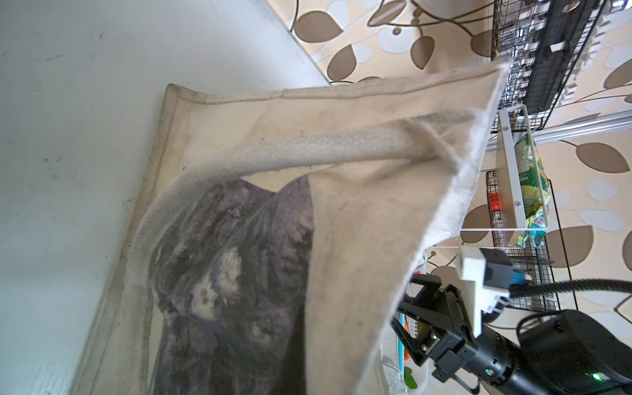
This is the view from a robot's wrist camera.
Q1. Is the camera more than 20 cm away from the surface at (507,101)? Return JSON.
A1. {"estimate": true}

